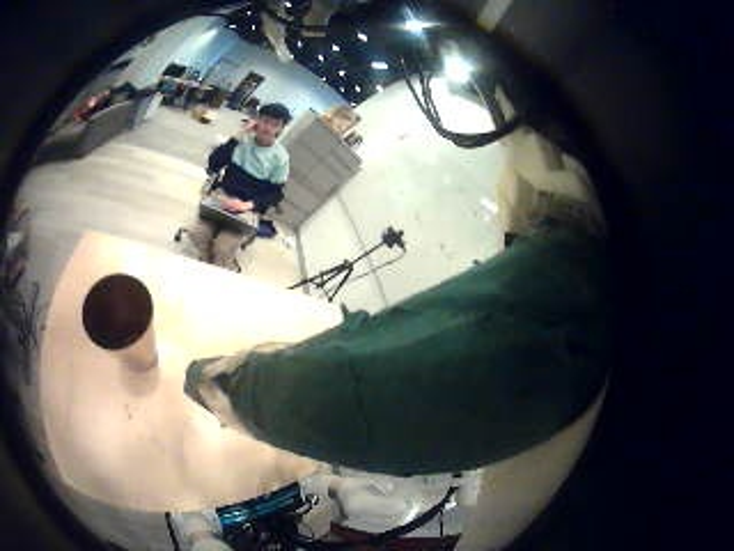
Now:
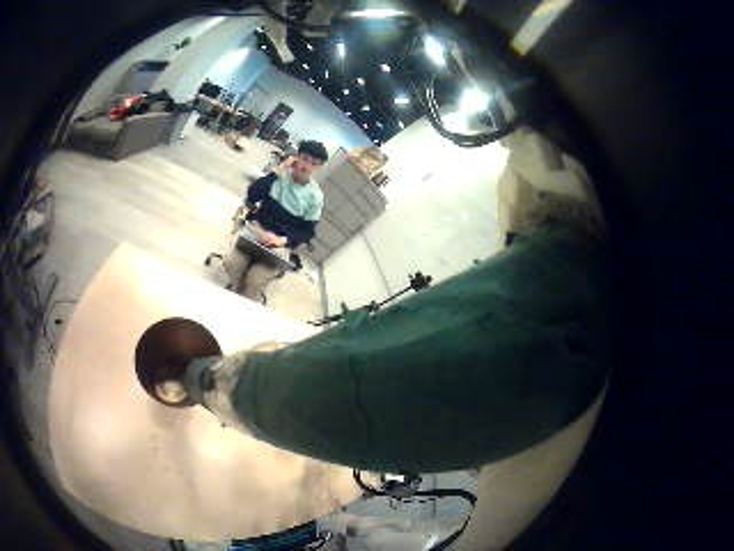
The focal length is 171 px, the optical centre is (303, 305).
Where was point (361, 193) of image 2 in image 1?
[334, 155]
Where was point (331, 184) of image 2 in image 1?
[302, 147]
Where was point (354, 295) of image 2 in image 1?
[331, 257]
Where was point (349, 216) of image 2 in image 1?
[323, 179]
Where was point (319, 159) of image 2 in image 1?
[281, 120]
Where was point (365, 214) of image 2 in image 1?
[340, 175]
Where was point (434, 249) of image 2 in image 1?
[414, 210]
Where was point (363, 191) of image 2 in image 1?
[336, 152]
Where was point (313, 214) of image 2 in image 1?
[279, 176]
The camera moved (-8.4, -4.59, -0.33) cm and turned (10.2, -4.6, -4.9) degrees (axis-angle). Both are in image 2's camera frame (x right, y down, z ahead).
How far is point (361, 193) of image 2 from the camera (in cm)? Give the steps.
Same point in image 1: (334, 155)
Lens distortion: too large to triangulate
Depth: about 181.4 cm
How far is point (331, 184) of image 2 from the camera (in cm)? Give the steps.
Same point in image 1: (302, 147)
Lens distortion: too large to triangulate
Depth: about 171.7 cm
